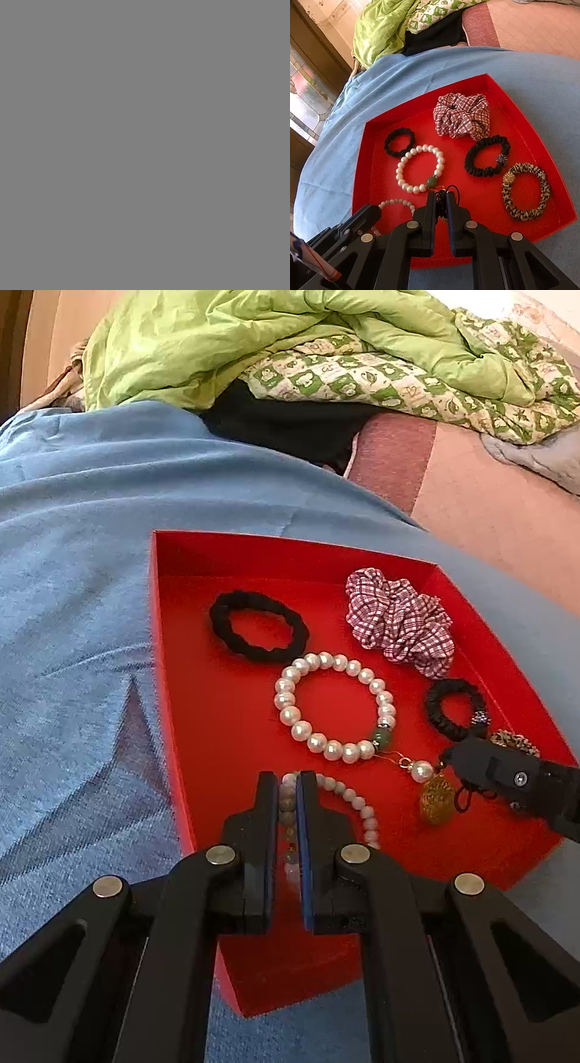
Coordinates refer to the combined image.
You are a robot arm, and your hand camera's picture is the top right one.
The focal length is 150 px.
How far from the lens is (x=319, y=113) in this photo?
0.721 meters

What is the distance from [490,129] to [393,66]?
1.436ft

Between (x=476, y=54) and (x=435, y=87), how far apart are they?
0.176 meters

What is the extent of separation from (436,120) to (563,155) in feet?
0.581

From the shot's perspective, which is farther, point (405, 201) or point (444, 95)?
point (444, 95)

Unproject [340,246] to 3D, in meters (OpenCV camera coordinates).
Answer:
(-0.081, 0.082, 0.083)

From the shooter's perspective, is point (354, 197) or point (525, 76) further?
point (525, 76)

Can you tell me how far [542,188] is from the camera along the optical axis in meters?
0.115

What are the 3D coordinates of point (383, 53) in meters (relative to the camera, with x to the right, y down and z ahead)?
(-0.194, -0.348, 0.454)

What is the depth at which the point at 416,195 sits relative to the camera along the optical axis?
174mm

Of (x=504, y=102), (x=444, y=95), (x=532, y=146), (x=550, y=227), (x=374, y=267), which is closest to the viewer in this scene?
(x=374, y=267)

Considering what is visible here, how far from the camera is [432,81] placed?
1.047 ft

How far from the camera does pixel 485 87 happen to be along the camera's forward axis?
0.232 meters

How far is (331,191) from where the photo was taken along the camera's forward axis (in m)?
0.241

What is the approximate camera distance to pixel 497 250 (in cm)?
5.7

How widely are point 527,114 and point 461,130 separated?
0.111 meters

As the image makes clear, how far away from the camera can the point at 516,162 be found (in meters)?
0.151

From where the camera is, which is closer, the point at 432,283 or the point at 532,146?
the point at 432,283

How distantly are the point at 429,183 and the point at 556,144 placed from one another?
0.171m

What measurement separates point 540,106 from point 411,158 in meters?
0.214

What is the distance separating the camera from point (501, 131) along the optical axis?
7.15 inches

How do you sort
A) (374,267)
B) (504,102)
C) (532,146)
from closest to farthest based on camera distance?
(374,267), (532,146), (504,102)

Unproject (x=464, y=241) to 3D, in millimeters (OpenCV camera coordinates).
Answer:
(16, 51, 65)
